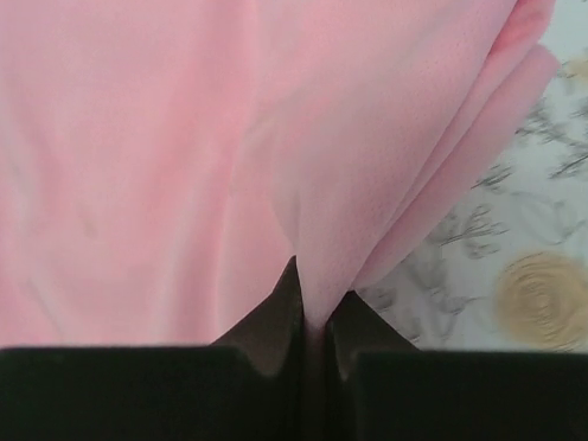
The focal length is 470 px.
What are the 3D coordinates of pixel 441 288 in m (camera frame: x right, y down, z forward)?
(0.060, 0.028, 0.187)

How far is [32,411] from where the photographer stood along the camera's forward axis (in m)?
0.033

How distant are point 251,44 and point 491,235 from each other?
0.411 ft

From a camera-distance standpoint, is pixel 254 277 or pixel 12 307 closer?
pixel 254 277

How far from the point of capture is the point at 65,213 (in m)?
0.219

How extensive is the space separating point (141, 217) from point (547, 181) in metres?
0.170

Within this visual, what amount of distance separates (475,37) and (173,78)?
0.437 ft

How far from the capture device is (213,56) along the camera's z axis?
0.652 feet

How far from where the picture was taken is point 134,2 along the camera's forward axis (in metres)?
0.205

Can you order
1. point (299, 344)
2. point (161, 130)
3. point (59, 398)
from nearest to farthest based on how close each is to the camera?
point (59, 398)
point (299, 344)
point (161, 130)

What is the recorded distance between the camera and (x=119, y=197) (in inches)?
8.35

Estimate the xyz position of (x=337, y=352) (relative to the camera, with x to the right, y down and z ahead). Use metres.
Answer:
(0.007, 0.021, 0.075)

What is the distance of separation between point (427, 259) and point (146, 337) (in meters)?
0.126

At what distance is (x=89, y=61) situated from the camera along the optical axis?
213mm

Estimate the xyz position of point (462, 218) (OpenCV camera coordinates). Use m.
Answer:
(0.068, -0.001, 0.184)

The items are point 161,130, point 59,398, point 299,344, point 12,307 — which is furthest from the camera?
point 12,307

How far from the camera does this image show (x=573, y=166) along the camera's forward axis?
0.564 ft

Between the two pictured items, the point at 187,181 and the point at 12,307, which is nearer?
the point at 187,181

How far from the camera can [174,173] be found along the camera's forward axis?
0.674ft

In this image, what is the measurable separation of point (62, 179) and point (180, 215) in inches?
2.44

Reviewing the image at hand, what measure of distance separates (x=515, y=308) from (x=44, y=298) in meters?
0.207

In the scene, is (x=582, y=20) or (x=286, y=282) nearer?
(x=286, y=282)

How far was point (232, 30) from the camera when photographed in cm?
19.6
